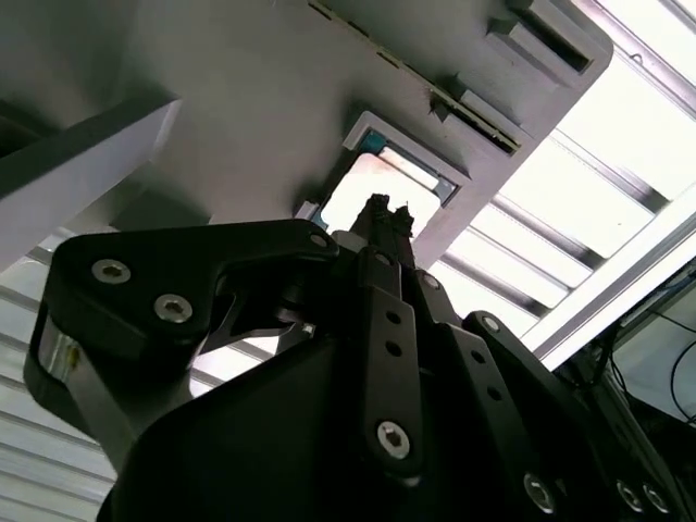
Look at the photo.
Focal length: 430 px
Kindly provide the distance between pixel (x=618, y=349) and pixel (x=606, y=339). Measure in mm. 130mm
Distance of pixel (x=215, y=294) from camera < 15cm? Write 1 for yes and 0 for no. 1
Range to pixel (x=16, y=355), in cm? 27.8cm
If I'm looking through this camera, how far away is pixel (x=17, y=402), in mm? 304mm
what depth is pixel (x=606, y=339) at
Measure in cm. 110.1cm
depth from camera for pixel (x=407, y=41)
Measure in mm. 170mm
